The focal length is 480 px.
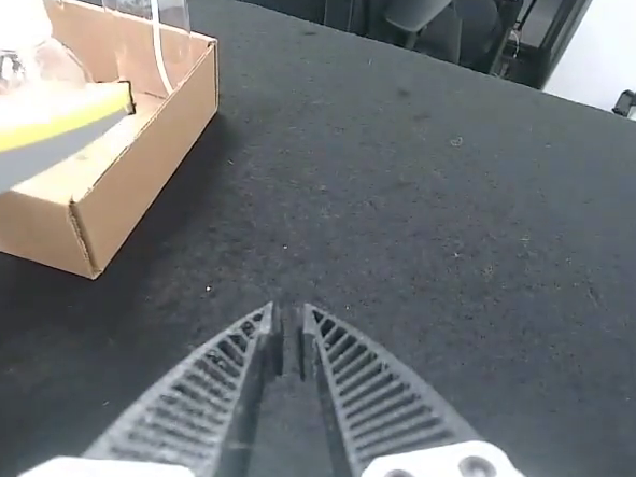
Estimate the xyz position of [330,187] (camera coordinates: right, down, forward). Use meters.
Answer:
(0.007, -0.029, 0.280)

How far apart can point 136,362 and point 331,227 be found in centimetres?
11.6

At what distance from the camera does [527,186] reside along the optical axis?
300 millimetres

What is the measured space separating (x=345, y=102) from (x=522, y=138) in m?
0.123

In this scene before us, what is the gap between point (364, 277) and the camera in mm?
243

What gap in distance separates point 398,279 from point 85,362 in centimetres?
14.5

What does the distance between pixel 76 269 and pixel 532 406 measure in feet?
0.699

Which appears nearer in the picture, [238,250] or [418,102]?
[238,250]

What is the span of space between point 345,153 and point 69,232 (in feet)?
0.527

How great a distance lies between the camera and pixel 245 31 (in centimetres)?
37.3

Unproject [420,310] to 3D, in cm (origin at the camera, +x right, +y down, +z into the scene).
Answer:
(5.0, 3.5, 23.4)

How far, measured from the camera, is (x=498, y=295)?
245mm

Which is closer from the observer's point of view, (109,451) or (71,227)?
(109,451)

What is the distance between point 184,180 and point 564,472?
22.9cm

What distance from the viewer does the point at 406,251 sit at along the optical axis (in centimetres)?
25.7

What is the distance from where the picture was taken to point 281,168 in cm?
28.6

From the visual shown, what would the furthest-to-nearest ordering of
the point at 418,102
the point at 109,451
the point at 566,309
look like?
the point at 418,102, the point at 566,309, the point at 109,451

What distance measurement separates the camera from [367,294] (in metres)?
0.237

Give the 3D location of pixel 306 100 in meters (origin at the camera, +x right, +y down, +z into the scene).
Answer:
(-0.008, -0.093, 0.329)

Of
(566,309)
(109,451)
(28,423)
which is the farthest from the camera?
(566,309)

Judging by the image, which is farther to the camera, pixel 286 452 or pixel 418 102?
pixel 418 102

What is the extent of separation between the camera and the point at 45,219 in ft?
0.676

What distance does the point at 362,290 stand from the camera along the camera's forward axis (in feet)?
0.782
